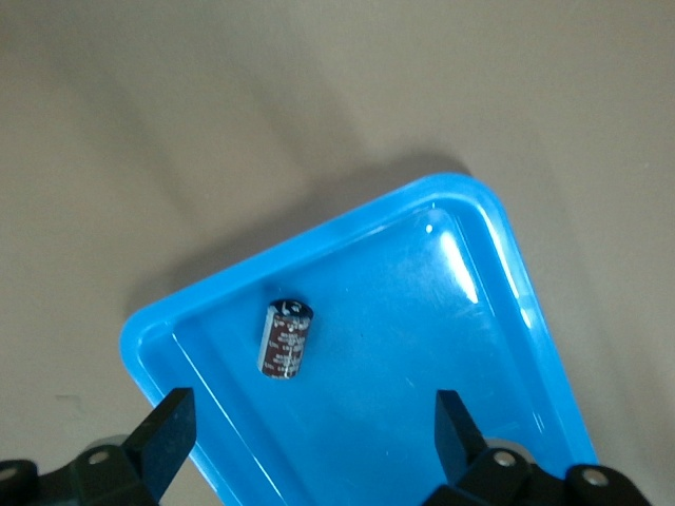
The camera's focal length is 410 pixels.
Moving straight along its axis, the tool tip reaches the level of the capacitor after 9.6 centimetres.
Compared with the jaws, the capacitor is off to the left.
